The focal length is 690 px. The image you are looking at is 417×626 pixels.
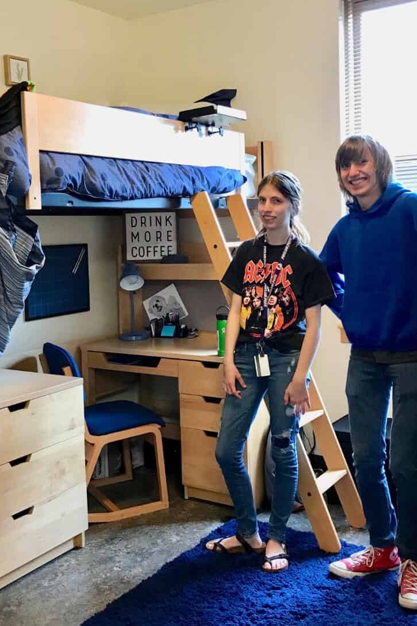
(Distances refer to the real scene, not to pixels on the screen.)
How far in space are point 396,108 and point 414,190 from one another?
1.30ft

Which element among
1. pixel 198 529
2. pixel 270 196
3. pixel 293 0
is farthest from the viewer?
pixel 293 0

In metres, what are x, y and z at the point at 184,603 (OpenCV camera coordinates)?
(-0.08, 0.94, 2.28)

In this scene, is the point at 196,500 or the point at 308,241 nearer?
the point at 308,241

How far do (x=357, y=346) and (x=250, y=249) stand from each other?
518 mm

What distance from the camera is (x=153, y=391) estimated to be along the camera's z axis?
3948mm

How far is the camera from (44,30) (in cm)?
335

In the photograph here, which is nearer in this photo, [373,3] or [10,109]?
[10,109]

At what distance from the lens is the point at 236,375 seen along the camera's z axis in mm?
2465

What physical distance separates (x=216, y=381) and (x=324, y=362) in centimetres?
71

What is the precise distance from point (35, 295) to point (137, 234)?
0.68 meters

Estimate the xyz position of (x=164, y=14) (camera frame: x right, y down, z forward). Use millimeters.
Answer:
(-244, -1659, 3752)

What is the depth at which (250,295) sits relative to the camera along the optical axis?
2.46 meters

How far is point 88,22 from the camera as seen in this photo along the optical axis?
3.62 meters

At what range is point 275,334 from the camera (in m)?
2.42

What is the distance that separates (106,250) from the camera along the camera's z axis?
3.79 meters

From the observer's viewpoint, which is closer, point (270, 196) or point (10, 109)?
point (10, 109)

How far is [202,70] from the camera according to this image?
12.1 feet

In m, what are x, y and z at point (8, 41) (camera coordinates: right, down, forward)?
(-0.94, -1.28, 3.16)

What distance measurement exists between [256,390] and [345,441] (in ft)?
2.43

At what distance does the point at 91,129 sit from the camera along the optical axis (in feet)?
7.33

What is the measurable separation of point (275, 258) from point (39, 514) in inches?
48.9

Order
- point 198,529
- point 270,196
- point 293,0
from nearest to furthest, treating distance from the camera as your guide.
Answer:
1. point 270,196
2. point 198,529
3. point 293,0
